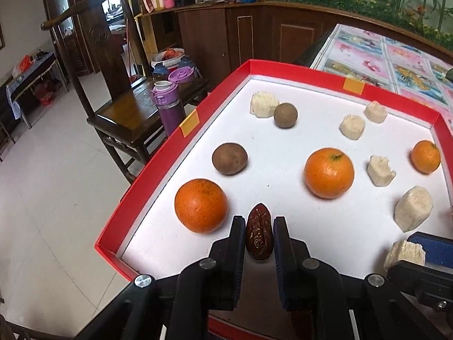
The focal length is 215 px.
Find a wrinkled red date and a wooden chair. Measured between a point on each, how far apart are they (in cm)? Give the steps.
Wrinkled red date: at (258, 233), depth ≈ 11.9 cm
Wooden chair: at (122, 112), depth ≈ 71.6 cm
Offset in the image plane ≈ 60.3 cm
Depth offset = 71.6 − 11.9 = 59.7 cm
Total distance = √(offset in the image plane² + depth offset²) = √(60.3² + 59.7²) = 84.9 cm
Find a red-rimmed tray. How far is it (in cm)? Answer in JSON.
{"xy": [223, 84], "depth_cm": 21.4}
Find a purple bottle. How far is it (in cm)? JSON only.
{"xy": [169, 105], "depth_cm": 44.9}
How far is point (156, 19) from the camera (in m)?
1.410
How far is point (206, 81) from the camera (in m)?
0.838
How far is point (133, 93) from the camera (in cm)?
81.3
